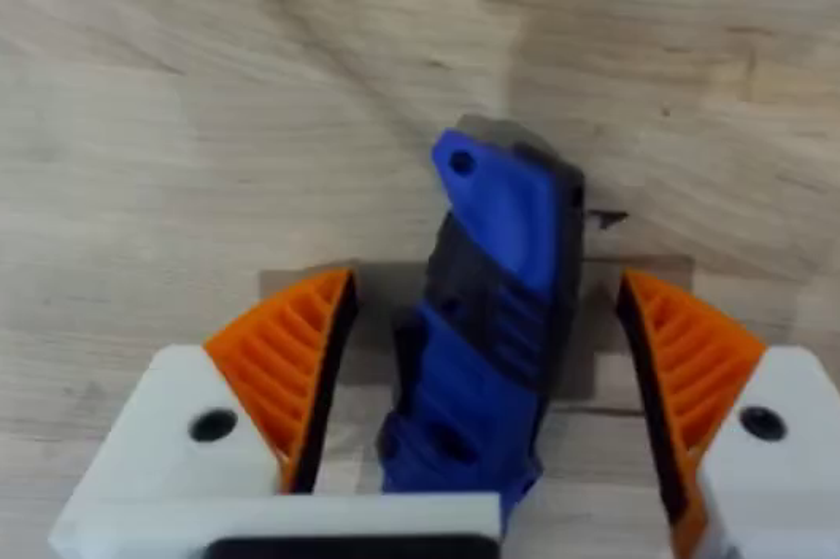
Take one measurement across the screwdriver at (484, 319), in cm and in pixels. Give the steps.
True size ≈ 4.7 cm
Opposite edges: (413, 307), (568, 335)
Apparent size = √((568 − 413)² + (335 − 307)²) = 158 px
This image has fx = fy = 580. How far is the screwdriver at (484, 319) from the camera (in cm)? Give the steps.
Depth = focal length × true size ÷ apparent size = 580 × 4.7 ÷ 158 = 17.3 cm
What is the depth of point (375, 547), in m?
0.106
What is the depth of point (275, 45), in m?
0.176
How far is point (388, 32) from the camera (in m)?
0.175
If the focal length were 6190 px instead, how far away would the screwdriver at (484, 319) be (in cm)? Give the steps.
Depth = focal length × true size ÷ apparent size = 6190 × 4.7 ÷ 158 = 184.1 cm
